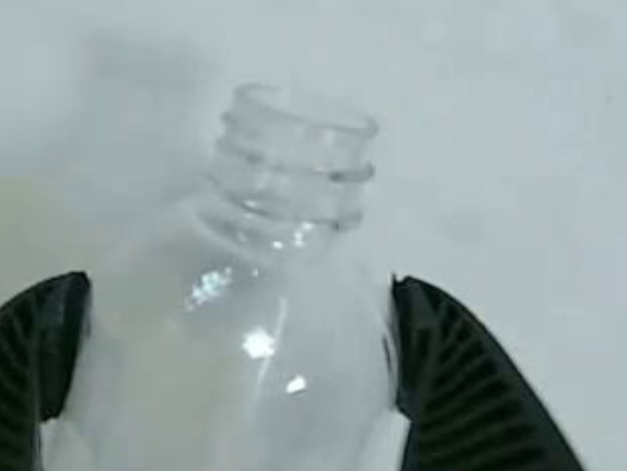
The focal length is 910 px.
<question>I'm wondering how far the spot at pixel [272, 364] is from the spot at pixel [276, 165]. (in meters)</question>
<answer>0.031</answer>
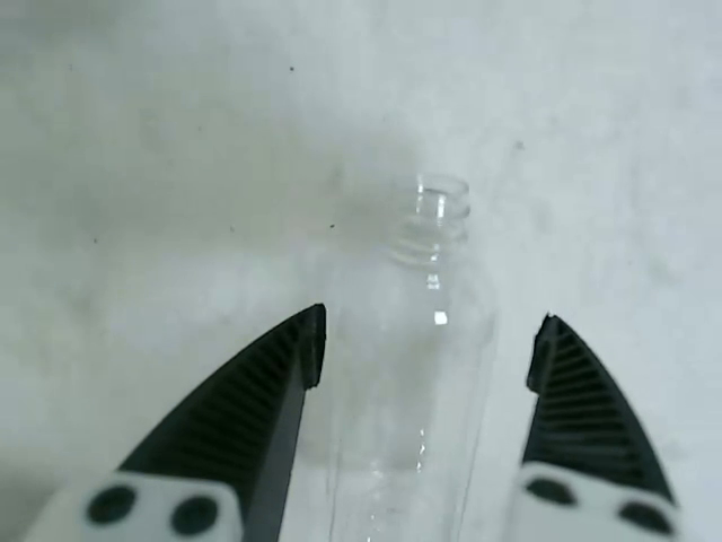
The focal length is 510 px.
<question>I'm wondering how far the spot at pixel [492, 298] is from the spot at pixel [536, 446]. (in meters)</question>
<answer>0.065</answer>
